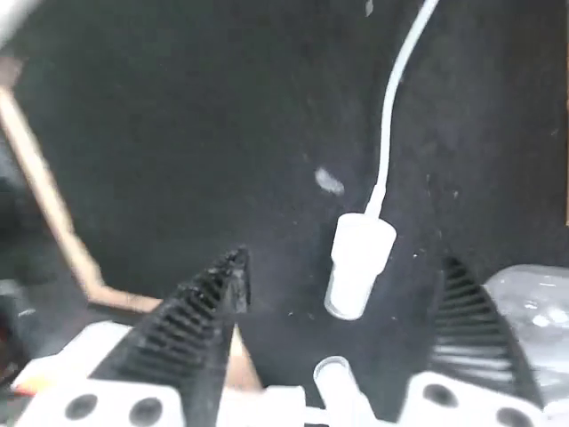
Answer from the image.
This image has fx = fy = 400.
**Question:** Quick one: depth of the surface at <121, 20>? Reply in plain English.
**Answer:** I'd estimate 5.7 in.

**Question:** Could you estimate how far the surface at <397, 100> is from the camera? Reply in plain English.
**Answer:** 6.2 in.

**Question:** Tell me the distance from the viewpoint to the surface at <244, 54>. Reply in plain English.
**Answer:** Somewhere near 5.9 in.

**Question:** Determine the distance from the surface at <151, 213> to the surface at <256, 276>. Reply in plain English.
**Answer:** About 2.1 in.

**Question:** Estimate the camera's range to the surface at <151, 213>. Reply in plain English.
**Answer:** It's about 6.8 in away.

